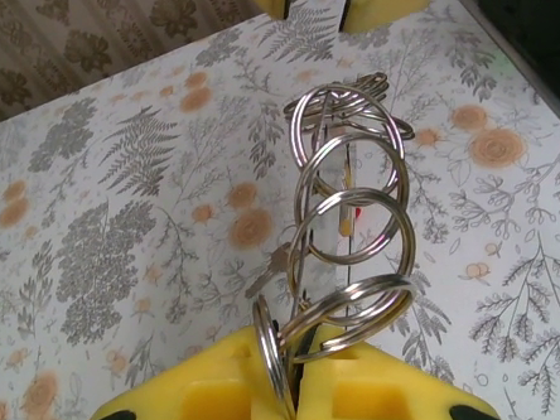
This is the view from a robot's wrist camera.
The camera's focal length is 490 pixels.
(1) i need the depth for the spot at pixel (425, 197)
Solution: ~14.4in
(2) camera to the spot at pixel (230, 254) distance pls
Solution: ~15.8in
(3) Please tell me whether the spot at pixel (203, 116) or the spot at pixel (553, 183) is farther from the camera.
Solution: the spot at pixel (203, 116)
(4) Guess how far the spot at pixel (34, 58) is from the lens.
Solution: ~27.5in
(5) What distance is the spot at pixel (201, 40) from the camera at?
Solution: ~25.1in
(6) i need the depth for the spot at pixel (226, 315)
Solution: ~14.4in
